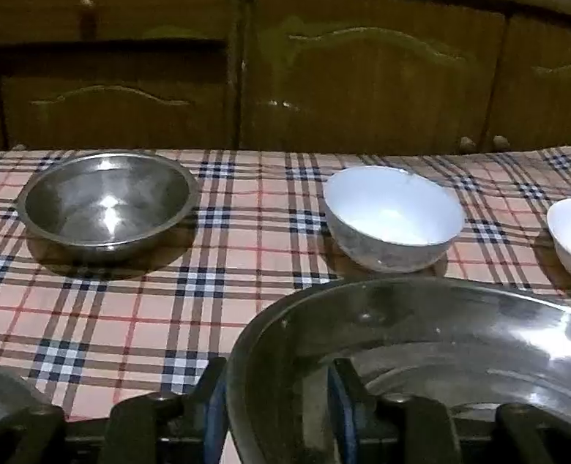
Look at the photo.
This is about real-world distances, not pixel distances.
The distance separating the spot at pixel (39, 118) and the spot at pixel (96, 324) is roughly 52.0 cm.
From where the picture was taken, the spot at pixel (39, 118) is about 80.0 cm away.
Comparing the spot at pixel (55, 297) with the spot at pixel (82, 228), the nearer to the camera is the spot at pixel (55, 297).
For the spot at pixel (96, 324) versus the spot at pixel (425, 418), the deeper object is the spot at pixel (96, 324).
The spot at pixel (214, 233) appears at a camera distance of 53.4 cm.
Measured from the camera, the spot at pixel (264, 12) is 71.8 cm away.
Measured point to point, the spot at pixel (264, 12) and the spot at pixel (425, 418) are 71.3 cm apart.
